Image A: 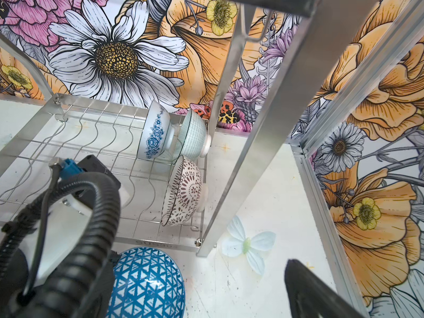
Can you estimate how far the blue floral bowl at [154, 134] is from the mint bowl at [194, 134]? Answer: 7.2 cm
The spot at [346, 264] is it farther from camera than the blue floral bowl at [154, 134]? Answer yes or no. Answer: Yes
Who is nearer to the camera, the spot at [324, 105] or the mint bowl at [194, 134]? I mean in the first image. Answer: The mint bowl at [194, 134]
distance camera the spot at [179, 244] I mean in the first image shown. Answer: 31.9 cm
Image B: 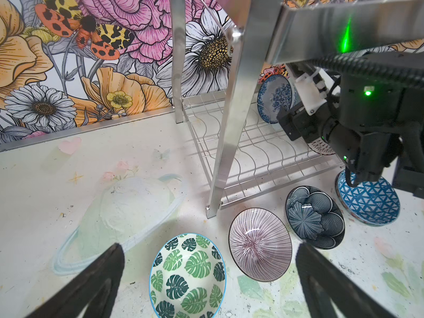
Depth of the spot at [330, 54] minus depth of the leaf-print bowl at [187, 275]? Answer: -21.1 cm
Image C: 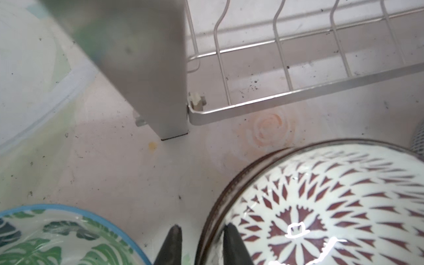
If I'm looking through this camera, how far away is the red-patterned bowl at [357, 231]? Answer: 12.3 cm
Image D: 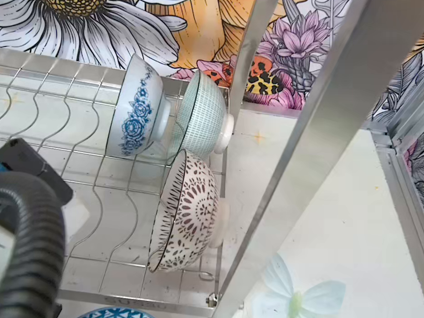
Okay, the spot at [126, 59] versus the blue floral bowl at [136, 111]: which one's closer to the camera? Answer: The blue floral bowl at [136, 111]
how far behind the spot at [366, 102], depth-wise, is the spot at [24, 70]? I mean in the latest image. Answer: 35.9 cm
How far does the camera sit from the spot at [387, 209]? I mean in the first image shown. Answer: 36.6 cm
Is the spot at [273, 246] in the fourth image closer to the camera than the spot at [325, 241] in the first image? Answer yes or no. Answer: Yes
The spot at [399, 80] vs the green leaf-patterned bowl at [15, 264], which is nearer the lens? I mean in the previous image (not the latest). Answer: The green leaf-patterned bowl at [15, 264]
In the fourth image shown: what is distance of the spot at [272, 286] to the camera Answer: 34.9 cm
